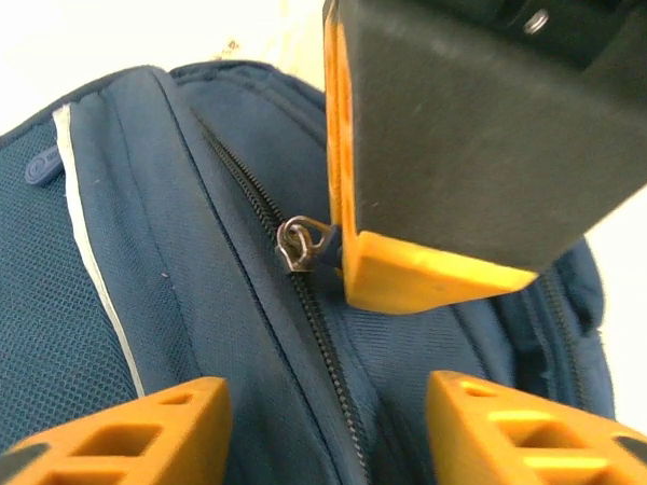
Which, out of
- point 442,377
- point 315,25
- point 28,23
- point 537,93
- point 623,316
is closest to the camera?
point 537,93

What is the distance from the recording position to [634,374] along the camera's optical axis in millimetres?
175

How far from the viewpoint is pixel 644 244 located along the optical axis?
0.19 m

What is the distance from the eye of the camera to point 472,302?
132 millimetres

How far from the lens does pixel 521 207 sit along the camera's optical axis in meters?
0.07

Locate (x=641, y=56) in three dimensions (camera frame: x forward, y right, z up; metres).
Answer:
(0.062, 0.047, 0.028)

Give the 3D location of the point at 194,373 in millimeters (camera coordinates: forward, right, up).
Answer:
(112, -34, -35)

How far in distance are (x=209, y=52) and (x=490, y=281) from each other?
326 millimetres

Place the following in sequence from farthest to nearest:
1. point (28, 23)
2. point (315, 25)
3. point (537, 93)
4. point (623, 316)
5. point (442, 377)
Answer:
point (28, 23) → point (315, 25) → point (623, 316) → point (442, 377) → point (537, 93)

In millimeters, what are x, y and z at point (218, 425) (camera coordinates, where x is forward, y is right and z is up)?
(85, -21, -37)

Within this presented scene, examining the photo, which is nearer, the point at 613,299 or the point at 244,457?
the point at 244,457

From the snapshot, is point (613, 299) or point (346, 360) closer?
point (346, 360)

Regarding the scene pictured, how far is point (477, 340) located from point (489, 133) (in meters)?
0.08

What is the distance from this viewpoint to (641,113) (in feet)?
0.21

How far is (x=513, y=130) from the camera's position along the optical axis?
62 millimetres

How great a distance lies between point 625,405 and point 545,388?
0.269 ft

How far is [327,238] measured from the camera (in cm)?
10.3

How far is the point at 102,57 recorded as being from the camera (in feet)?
1.23

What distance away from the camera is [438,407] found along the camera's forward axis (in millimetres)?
86

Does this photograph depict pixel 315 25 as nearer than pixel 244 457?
No

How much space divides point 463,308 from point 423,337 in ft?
0.06

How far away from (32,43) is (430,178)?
50.6 cm
